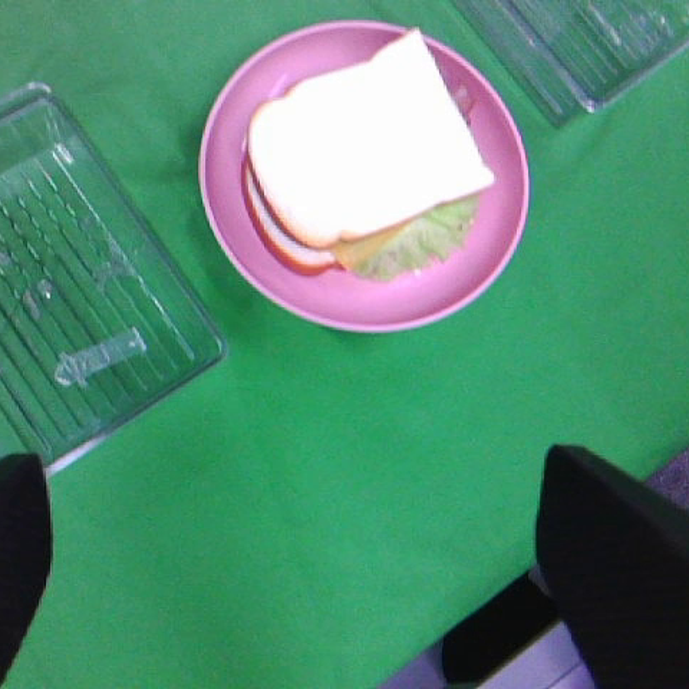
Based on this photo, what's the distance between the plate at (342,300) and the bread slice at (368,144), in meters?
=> About 0.097 m apart.
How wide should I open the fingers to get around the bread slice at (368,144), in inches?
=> The bread slice at (368,144): about 5.2 in.
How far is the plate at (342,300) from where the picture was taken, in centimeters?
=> Close to 44.6 cm.
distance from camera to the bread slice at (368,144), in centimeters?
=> Around 42.0 cm.
